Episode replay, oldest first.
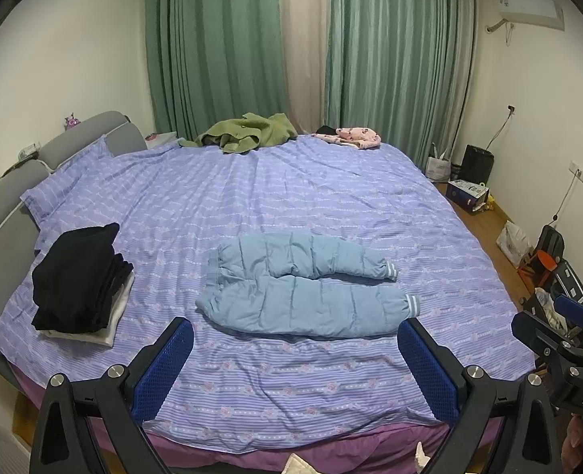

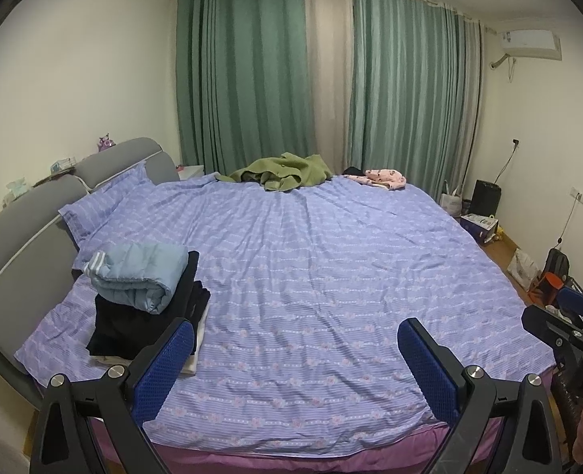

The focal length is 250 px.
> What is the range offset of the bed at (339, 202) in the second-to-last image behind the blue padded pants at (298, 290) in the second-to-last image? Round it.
About 35 cm.
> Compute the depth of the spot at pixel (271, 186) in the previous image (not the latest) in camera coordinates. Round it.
Close to 98 cm.
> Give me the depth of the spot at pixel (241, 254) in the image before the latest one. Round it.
64 cm.
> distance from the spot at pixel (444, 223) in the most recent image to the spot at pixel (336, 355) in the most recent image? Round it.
That's roughly 104 cm.
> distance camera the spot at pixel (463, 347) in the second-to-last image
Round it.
Depth: 45 cm.
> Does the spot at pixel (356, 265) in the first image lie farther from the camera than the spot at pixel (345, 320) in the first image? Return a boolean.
true
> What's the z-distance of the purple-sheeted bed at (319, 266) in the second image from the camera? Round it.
Somewhere near 84 cm.
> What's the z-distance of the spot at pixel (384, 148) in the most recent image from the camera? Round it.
232 cm from the camera.
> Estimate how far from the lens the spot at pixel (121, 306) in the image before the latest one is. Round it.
I'd estimate 54 cm.
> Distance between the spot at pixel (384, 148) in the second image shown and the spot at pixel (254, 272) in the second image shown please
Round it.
Around 212 cm, point to point.
